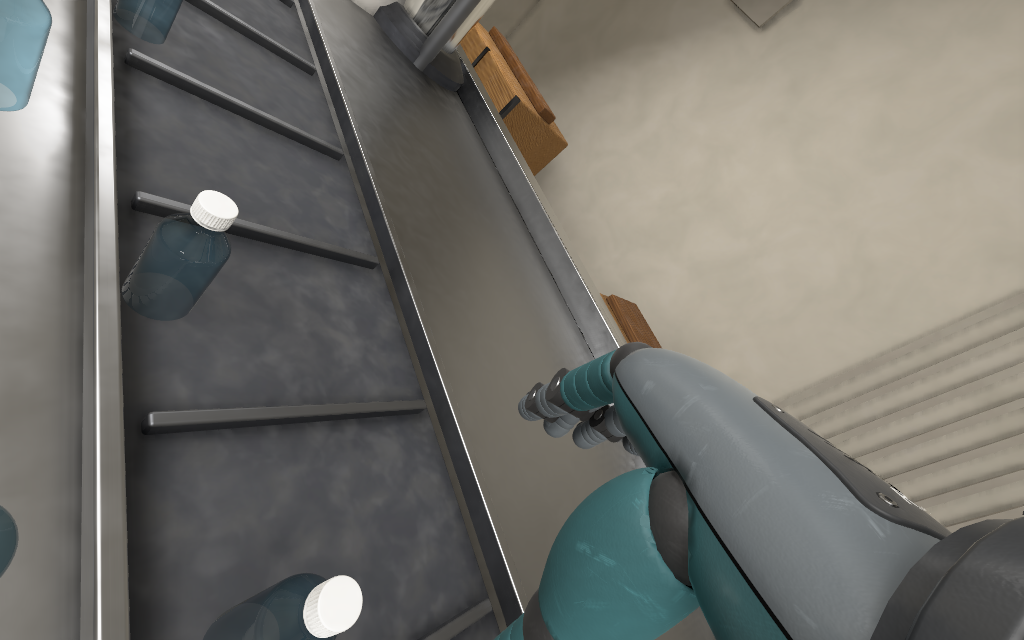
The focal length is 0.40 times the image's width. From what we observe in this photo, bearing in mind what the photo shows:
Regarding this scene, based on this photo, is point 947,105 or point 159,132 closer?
point 159,132

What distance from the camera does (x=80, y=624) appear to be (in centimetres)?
28.6

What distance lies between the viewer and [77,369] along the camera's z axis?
0.378 metres

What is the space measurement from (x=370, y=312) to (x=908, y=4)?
3.388m

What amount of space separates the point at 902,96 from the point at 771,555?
331.0cm

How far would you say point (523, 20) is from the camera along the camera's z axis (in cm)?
399.8

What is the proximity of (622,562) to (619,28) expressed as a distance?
4.133 metres

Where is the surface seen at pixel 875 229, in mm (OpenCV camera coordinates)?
(1959, -488, 2340)

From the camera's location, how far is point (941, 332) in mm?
2102

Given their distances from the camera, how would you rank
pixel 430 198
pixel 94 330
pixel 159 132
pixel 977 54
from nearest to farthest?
pixel 94 330, pixel 159 132, pixel 430 198, pixel 977 54

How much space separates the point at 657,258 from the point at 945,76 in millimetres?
1674

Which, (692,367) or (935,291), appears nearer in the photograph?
(692,367)

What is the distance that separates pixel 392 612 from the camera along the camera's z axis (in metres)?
0.450

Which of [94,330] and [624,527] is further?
[94,330]

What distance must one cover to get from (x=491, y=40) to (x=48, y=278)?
3.172 metres

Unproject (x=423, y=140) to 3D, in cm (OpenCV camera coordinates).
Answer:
(-25.4, -51.5, 124.6)

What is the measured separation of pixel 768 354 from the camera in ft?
8.408

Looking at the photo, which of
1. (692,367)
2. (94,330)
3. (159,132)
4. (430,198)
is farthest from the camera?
(430,198)

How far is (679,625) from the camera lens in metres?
0.859

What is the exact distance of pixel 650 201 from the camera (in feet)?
10.144

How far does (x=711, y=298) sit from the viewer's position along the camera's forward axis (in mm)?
2781

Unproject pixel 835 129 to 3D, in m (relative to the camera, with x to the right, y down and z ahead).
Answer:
(1.861, -1.096, 2.498)

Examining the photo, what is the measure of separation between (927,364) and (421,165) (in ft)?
8.523
